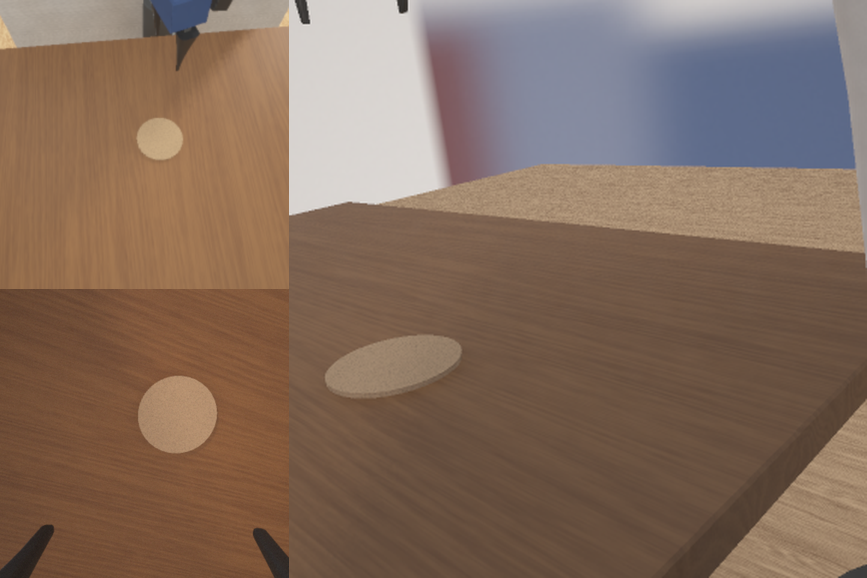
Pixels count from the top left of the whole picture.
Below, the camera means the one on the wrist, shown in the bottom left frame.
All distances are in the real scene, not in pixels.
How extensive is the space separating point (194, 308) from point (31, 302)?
18.7 centimetres

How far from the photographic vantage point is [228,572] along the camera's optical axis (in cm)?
41.5

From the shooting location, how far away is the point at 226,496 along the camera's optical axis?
371 millimetres

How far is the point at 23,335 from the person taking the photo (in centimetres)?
30.3

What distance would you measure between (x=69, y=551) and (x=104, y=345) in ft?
1.023

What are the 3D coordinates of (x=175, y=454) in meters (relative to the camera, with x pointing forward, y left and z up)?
(0.350, -0.043, -0.030)

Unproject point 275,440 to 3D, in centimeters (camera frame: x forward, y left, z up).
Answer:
(34.5, -18.0, -1.0)

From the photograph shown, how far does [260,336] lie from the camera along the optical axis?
11.97 inches

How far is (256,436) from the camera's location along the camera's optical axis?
343 millimetres

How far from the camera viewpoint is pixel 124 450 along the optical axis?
0.348 meters

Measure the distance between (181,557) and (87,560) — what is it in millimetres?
149

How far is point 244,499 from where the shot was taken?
0.373 meters

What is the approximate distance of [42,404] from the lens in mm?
328
